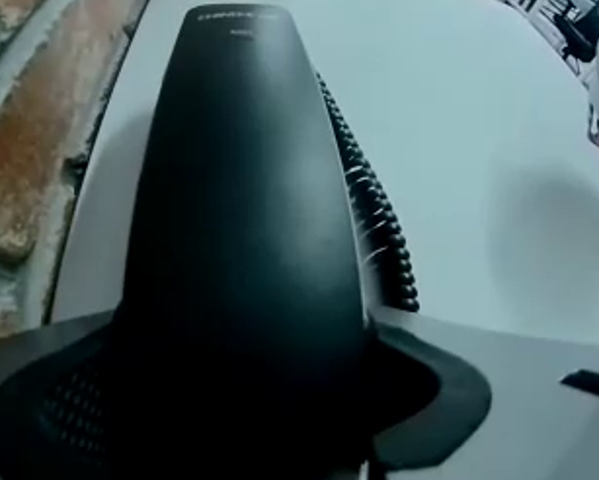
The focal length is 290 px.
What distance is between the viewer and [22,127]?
62 millimetres

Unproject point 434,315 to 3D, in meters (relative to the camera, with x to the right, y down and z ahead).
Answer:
(0.061, 0.035, 0.135)

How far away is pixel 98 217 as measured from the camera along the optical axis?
0.11m

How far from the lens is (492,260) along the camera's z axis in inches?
6.14

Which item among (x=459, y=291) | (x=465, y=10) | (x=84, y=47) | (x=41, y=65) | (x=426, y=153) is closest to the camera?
(x=41, y=65)

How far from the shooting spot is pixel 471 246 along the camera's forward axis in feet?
0.51

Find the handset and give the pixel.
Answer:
[242, 213]

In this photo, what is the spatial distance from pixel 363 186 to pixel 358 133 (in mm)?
37

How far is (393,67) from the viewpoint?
194 mm

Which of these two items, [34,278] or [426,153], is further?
[426,153]

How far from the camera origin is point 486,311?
14.5 centimetres

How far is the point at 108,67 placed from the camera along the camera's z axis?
0.12 metres

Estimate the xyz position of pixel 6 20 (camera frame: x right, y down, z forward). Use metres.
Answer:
(-0.080, -0.057, 0.040)

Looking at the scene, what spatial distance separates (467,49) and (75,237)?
35.4cm

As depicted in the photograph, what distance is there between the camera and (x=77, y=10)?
0.07m

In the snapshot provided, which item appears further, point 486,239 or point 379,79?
point 379,79

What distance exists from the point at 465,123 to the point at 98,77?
236 millimetres

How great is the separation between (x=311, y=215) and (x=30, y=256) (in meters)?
0.10
